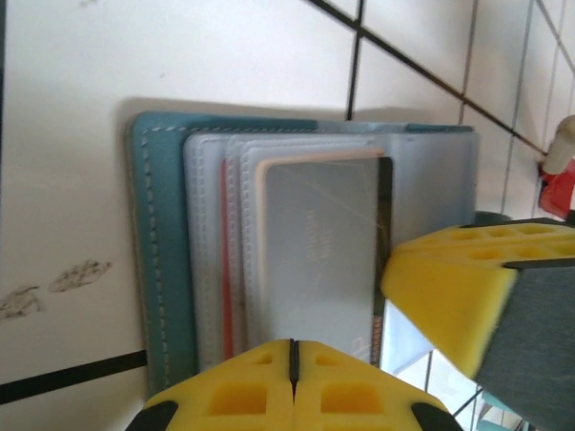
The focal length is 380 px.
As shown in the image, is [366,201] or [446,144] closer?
[366,201]

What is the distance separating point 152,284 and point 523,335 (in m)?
0.099

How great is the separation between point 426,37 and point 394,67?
0.031 m

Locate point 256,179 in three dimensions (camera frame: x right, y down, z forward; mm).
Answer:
(-7, -8, 88)

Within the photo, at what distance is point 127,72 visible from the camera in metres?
0.078

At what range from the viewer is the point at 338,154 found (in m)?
0.107

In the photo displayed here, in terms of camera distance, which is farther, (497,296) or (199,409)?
(497,296)

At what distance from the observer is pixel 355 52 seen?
131mm

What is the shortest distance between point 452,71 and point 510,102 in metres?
0.104

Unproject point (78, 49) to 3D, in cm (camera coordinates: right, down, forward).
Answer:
(-3.9, -3.1, 7.1)

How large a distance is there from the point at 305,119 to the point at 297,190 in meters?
0.026

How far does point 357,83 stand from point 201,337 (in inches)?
3.88

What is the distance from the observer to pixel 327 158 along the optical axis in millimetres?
104

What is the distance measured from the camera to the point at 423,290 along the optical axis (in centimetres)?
11.9

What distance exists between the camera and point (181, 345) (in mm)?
88

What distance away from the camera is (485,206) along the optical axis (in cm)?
24.8

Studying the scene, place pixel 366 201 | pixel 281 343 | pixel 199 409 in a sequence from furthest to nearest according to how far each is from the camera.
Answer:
1. pixel 366 201
2. pixel 281 343
3. pixel 199 409

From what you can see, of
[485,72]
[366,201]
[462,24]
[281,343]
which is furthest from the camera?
[485,72]

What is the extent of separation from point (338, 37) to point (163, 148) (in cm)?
7.6

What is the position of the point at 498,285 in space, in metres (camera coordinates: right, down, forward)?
(0.057, 0.019, 0.101)

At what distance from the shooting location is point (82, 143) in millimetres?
73

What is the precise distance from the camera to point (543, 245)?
0.116 m

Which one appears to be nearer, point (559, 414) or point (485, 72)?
point (559, 414)
